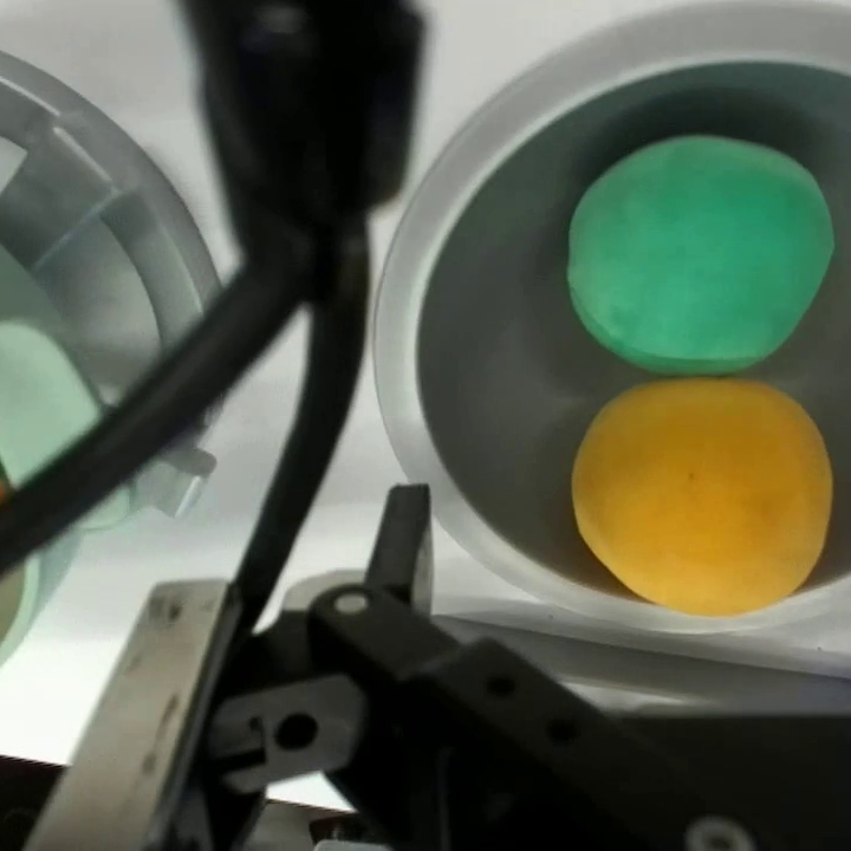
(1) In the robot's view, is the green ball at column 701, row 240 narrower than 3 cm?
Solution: No.
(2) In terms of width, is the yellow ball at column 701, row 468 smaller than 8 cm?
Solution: Yes.
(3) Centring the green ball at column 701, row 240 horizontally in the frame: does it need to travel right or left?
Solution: Left.
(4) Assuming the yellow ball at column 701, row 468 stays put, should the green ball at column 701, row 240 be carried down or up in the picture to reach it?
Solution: Down.
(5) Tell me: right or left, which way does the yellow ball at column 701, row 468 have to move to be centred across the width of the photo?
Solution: Left.
